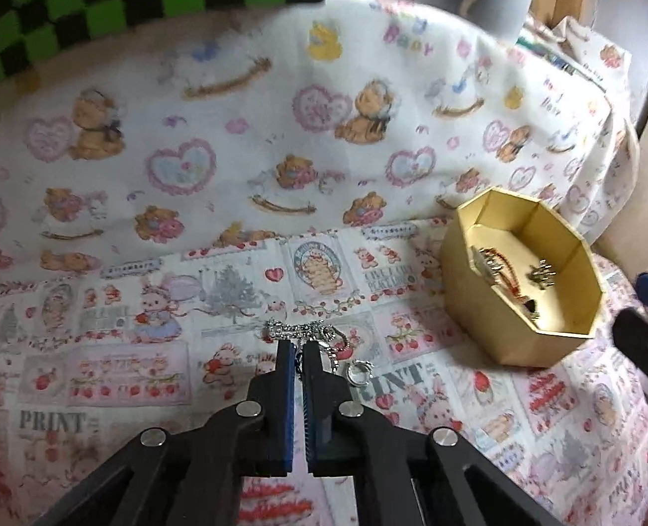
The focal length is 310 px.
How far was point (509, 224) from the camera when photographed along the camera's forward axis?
219mm

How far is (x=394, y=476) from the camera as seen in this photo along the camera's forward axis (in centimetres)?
5.2

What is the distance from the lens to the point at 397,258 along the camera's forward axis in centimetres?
19.5

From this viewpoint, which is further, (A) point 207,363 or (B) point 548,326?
(B) point 548,326

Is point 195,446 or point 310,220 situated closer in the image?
point 195,446

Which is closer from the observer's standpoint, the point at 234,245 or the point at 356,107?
the point at 356,107

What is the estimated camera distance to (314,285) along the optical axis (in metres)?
0.176

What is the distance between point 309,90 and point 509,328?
154 millimetres

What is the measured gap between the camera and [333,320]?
164mm

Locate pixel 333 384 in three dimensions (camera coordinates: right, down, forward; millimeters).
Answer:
(4, 39, 92)

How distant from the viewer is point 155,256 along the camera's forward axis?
17.0 centimetres

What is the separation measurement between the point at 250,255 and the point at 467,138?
0.160 metres

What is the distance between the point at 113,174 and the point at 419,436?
16.6cm

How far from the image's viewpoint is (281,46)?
0.335 feet

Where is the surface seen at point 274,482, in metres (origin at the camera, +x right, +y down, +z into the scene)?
(-0.019, 0.097, 0.108)

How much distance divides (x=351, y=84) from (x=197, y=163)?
0.084 meters

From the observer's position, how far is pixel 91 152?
0.106 m
